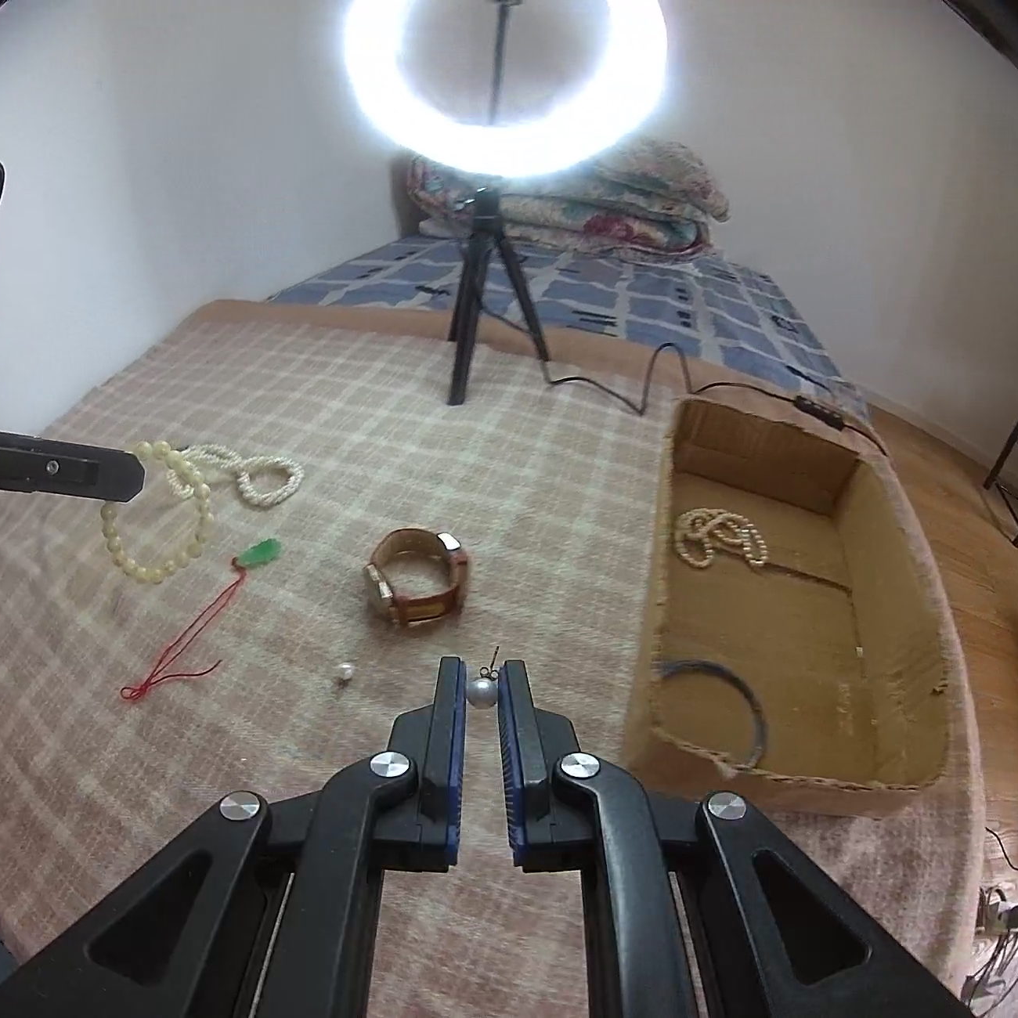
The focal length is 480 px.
Does the brown leather watch miss out on being the more distant of it and the pearl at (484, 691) from the lens?

no

If air were blown at the cardboard box at (832, 630) from the photo's middle outward, which way would the cardboard box at (832, 630) be pushed, left or right?

right

Which side edge of the image is the cardboard box at (832, 630) not close to, left or right?

left

